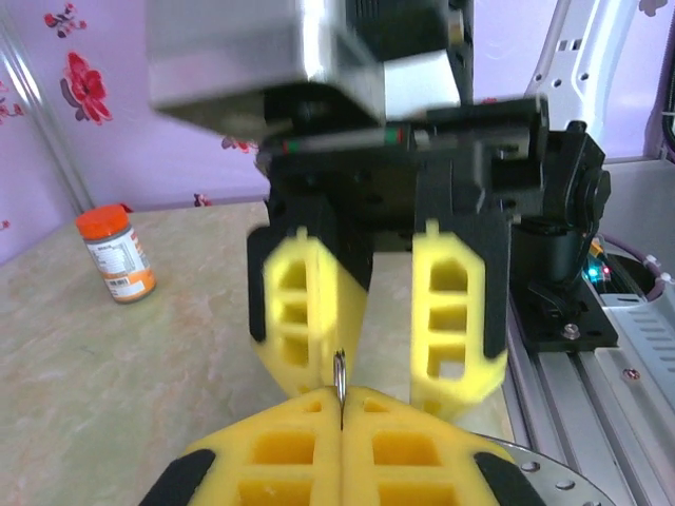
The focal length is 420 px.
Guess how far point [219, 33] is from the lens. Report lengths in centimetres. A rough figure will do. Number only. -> 8
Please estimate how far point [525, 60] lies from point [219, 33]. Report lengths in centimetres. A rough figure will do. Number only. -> 64
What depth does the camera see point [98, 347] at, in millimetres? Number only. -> 431
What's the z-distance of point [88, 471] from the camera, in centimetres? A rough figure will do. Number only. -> 30
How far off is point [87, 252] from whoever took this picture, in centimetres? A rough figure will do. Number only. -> 65
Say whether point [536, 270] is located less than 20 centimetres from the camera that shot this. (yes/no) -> No.
